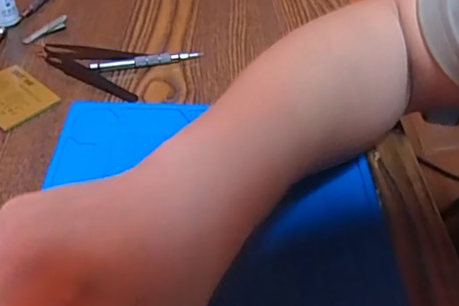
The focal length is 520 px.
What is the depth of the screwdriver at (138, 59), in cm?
48.3
